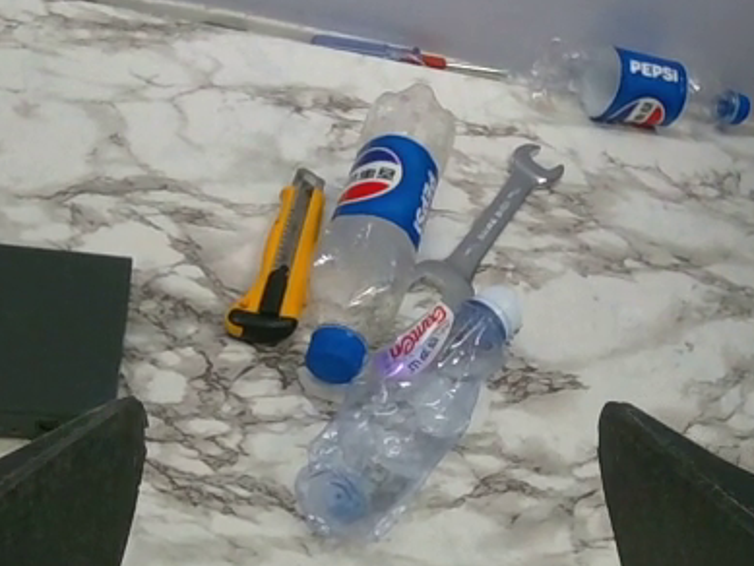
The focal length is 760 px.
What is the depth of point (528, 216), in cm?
57.6
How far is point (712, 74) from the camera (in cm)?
73.8
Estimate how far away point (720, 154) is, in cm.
72.2
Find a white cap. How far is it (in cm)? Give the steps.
Pixel: (501, 299)
Opposite edges: (489, 288), (520, 325)
Size in the image = √((520 - 489)² + (325 - 288)²) = 48 px
Actual size ≈ 2.9 cm
Distance = focal length · actual size / size in the image = 760 · 2.9 / 48 = 45.9 cm
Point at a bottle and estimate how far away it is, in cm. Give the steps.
Pixel: (406, 411)
Opposite edges: (363, 372), (455, 444)
Size in the image = √((455 - 363)² + (444 - 372)²) = 117 px
Actual size ≈ 6.3 cm
Distance = focal length · actual size / size in the image = 760 · 6.3 / 117 = 40.9 cm
